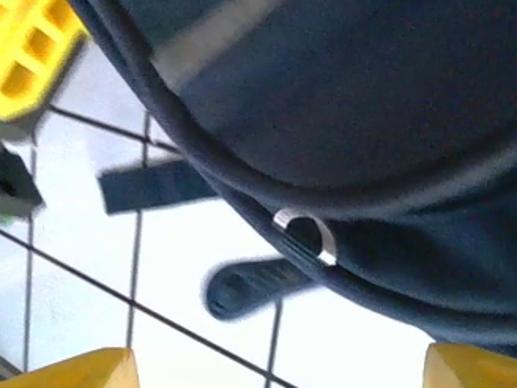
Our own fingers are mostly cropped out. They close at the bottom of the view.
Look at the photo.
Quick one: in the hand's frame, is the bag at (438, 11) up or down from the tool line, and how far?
up 4.0 centimeters

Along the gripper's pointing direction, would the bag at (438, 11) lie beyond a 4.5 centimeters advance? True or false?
true

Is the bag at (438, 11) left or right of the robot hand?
right

